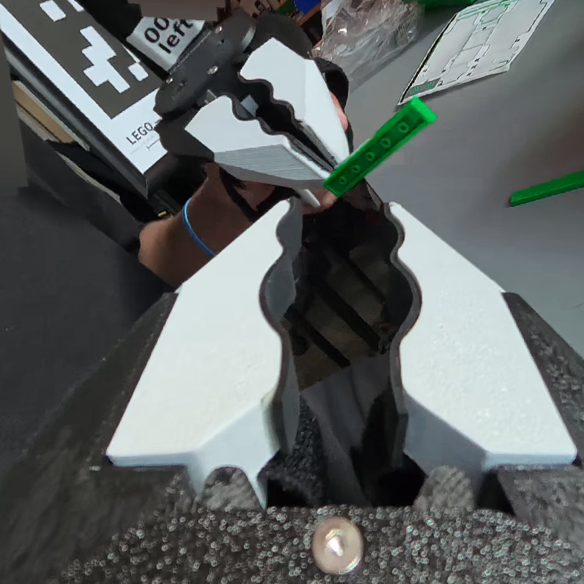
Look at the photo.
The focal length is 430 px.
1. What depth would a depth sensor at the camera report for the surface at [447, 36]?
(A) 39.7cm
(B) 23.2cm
A
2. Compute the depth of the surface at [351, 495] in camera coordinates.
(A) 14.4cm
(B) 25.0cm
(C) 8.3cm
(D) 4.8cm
B
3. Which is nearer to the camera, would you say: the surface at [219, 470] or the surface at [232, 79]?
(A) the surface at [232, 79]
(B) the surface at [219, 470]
B
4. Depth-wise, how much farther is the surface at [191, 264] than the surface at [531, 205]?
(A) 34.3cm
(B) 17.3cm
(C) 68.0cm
B
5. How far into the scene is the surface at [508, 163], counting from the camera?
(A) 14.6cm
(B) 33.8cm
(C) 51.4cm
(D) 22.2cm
D
